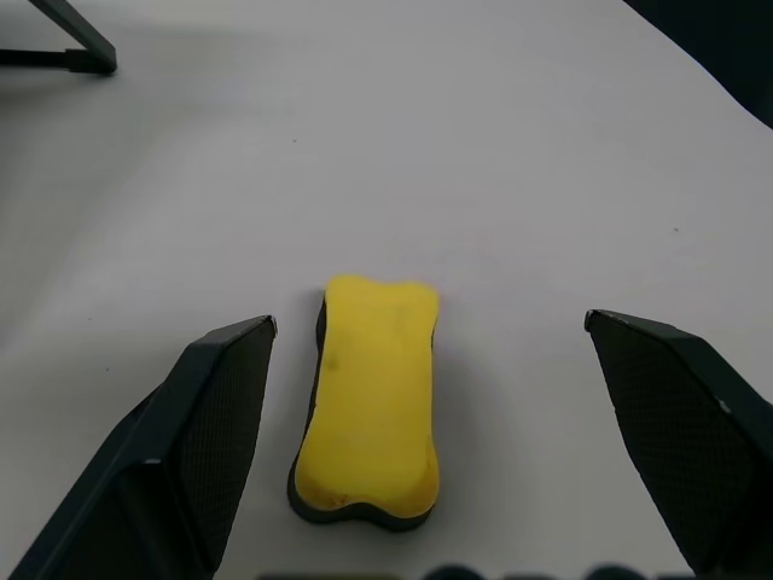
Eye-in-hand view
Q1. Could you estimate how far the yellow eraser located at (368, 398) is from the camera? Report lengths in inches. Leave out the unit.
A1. 4.7

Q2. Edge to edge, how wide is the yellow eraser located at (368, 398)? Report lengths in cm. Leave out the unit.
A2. 3.0

